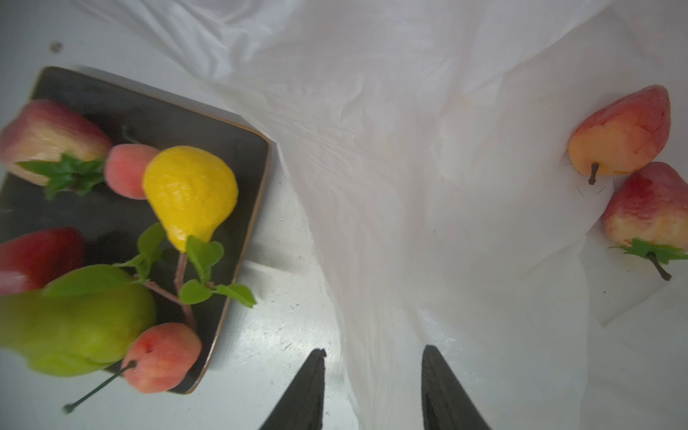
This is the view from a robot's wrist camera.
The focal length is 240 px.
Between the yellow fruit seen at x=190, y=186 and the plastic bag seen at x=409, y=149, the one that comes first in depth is the yellow fruit.
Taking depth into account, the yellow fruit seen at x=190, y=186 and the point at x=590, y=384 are 14 in apart.
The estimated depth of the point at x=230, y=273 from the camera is 8 in.
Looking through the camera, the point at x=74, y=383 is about 8 in away.
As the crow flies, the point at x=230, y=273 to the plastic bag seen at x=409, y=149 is 7 in.
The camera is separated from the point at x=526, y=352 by 8 in.
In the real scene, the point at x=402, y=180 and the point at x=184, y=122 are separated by 8 in, point to point.
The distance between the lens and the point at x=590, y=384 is 8 in.
